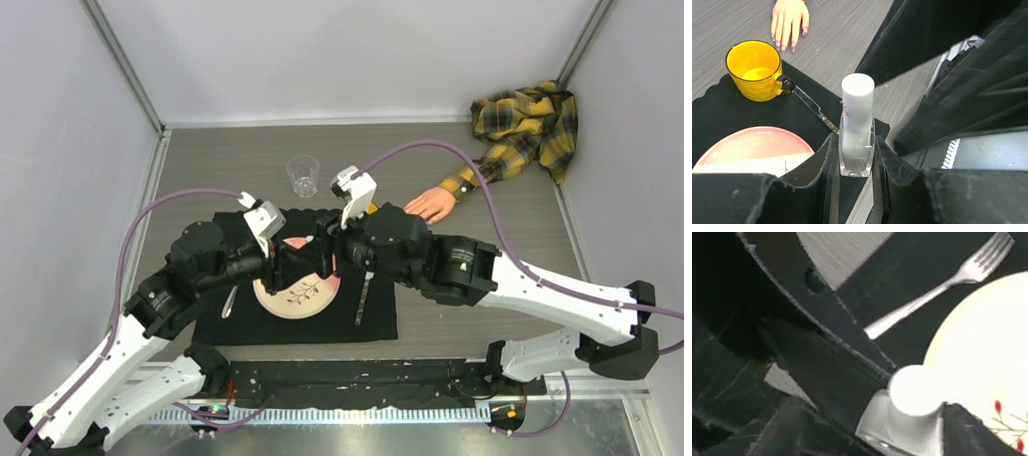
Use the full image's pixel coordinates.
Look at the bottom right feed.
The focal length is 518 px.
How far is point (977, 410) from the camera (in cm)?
45.7
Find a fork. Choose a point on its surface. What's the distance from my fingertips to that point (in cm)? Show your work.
Where the fingertips would meet: at (869, 416), depth: about 14.9 cm
Fork: at (944, 289), depth: about 51.5 cm
Ahead = object depth - fingertip depth = 51.5 - 14.9 = 36.6 cm
Right of the fingertips: about 6.7 cm
Down from the fingertips: about -8.2 cm
Total distance = sqrt(ahead^2 + right^2 + down^2) = sqrt(36.6^2 + 6.7^2 + (-8.2)^2) = 38.1 cm
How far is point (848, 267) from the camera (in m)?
0.575
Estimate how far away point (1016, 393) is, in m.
0.451
